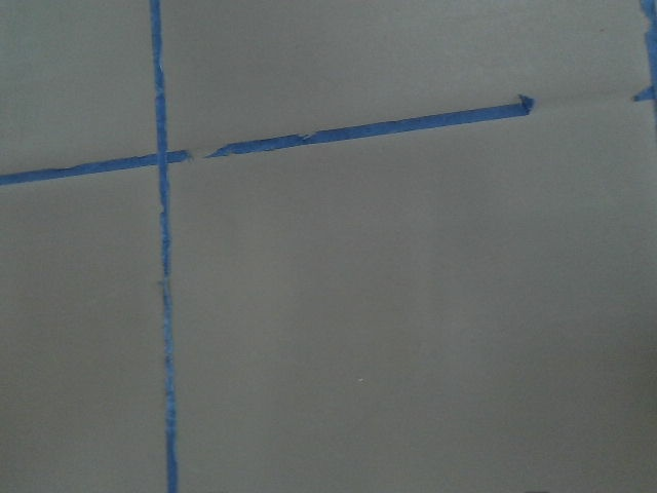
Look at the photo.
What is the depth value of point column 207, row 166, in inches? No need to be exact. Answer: 16
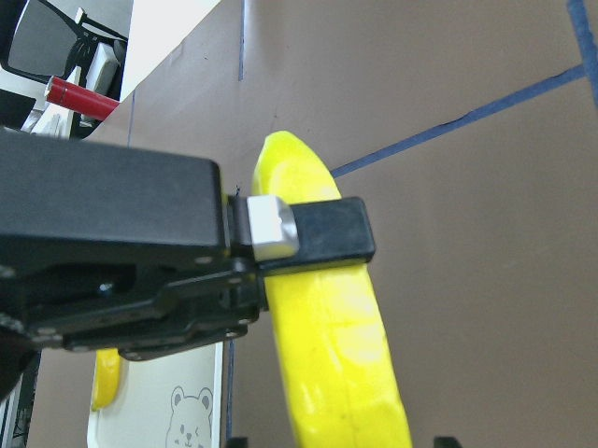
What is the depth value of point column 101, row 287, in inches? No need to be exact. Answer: 5
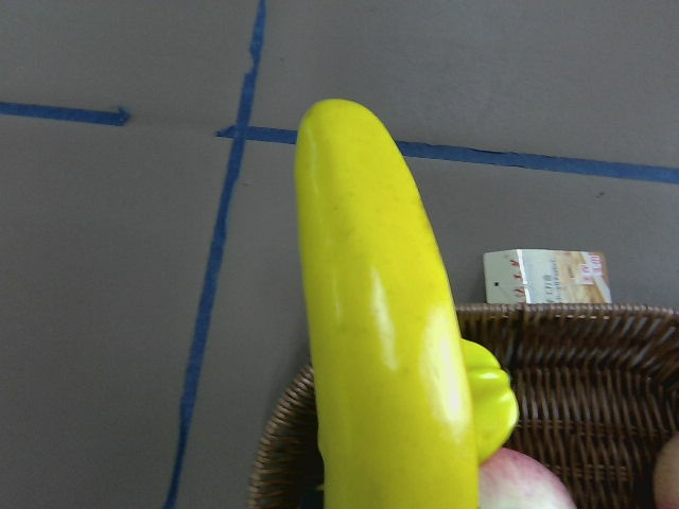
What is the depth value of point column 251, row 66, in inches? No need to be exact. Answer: 14
